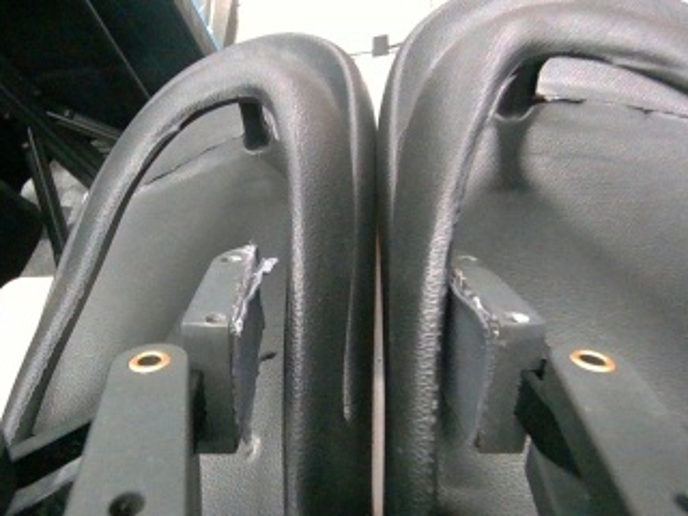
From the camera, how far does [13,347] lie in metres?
0.39

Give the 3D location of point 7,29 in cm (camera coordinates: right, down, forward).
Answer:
(-81.3, -55.5, 105.6)

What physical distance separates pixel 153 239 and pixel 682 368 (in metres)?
0.17

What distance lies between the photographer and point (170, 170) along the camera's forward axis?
182mm

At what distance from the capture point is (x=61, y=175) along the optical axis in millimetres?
1478

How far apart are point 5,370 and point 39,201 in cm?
118.0

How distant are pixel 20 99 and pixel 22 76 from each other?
6.9 centimetres

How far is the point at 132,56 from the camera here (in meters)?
1.09

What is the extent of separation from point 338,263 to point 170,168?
0.392ft

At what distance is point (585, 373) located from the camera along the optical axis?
0.217 feet

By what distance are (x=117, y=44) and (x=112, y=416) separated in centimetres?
124.2

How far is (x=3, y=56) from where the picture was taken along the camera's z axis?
114.4 centimetres

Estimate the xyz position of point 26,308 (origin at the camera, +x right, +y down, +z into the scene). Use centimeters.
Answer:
(-29.6, 4.7, 41.0)

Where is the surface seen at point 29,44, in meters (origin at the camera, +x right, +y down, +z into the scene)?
(-0.785, -0.535, 1.093)

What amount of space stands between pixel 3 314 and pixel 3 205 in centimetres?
102.5

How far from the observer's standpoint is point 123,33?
1.03 meters

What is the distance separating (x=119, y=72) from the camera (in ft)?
3.76

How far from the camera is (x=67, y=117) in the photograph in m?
1.33
